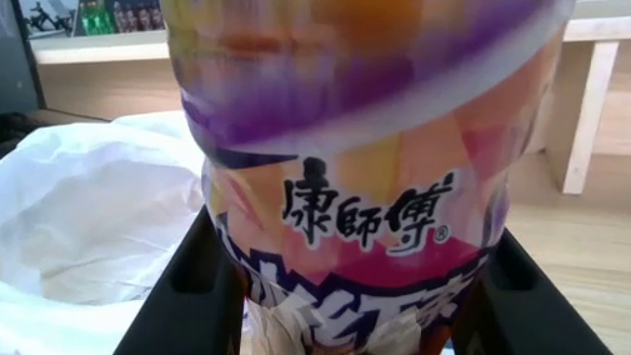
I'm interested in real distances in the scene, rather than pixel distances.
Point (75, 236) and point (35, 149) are 10.3 cm apart.
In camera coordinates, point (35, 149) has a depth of 39.5 cm.
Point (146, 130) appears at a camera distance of 45.2 cm.
